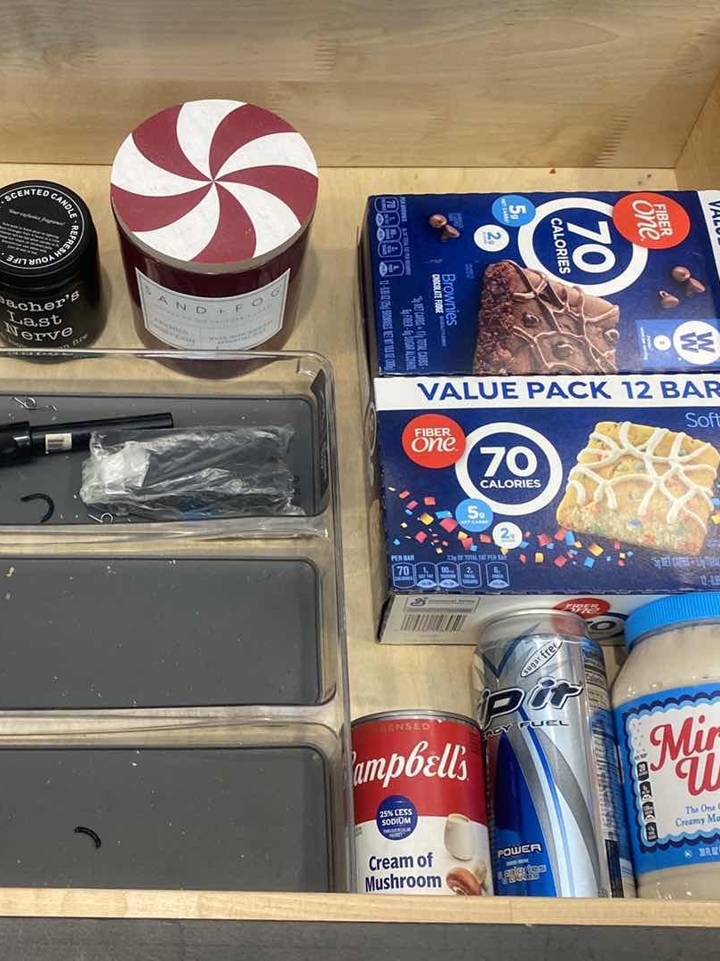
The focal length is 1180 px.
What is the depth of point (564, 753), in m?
0.627
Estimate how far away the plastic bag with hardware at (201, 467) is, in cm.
75.5
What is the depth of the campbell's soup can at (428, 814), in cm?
61.7
